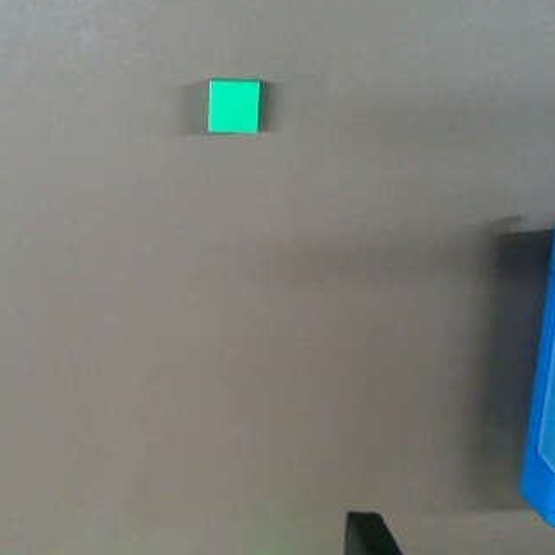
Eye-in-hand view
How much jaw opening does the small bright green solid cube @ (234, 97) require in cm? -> 4
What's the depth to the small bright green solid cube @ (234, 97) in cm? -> 47
